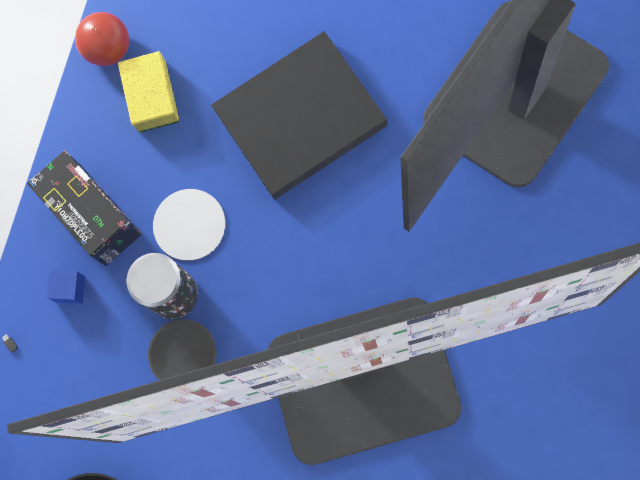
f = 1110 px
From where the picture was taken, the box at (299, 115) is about 1.47m away.
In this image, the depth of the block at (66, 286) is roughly 1.44m.
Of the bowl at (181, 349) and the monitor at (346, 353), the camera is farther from the bowl.
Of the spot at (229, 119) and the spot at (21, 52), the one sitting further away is the spot at (21, 52).
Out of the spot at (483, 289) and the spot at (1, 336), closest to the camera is the spot at (483, 289).
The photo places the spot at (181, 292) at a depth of 1.36m.
